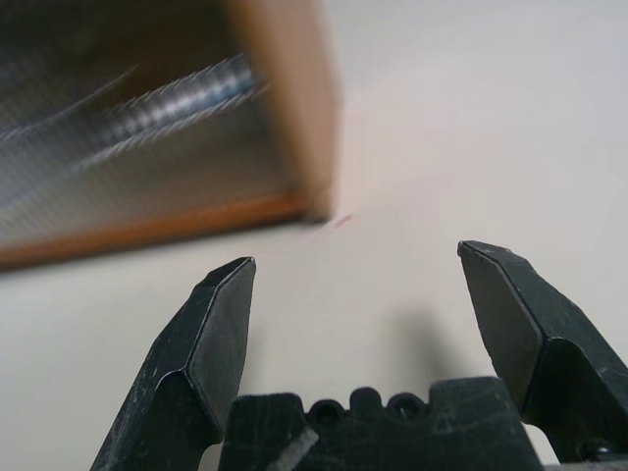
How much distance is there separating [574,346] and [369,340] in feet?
0.24

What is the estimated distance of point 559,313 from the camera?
2.69 inches

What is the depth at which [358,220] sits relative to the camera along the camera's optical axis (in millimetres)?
186

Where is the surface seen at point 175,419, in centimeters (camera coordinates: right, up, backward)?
(-2.4, -3.2, -6.6)

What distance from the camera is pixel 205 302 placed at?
0.08 meters

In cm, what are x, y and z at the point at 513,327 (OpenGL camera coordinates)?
(3.9, -1.9, -7.4)

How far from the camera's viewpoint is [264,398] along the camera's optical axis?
0.202ft

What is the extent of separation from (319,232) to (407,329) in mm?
74

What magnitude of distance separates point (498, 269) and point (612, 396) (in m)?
0.03

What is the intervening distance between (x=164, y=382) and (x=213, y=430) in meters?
0.01

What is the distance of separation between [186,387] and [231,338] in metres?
0.02

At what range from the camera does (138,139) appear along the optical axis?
185 mm

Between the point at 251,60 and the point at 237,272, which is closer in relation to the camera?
the point at 237,272

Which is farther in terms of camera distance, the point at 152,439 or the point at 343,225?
the point at 343,225

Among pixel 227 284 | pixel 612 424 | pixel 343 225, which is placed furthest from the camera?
pixel 343 225

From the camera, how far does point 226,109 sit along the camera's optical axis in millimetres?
166

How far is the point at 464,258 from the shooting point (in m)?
0.10

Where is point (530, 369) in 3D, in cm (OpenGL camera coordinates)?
(3.9, -2.5, -6.9)

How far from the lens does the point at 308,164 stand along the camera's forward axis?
173 millimetres

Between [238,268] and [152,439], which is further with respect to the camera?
[238,268]

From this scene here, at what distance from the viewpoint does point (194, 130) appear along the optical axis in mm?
177

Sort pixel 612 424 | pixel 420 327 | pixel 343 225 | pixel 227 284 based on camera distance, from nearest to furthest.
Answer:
1. pixel 612 424
2. pixel 227 284
3. pixel 420 327
4. pixel 343 225
